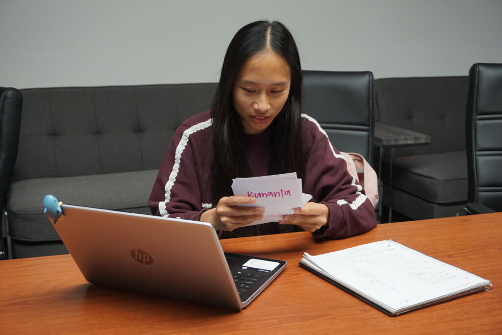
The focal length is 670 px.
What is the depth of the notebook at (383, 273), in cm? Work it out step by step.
Opposite edges: (299, 263), (490, 287)
Actual size ~ 37.5 cm
Size in the image = sqrt((490 - 299)**2 + (287 - 263)**2) = 193 px
Depth = focal length * actual size / size in the image = 670 * 37.5 / 193 = 130.2 cm
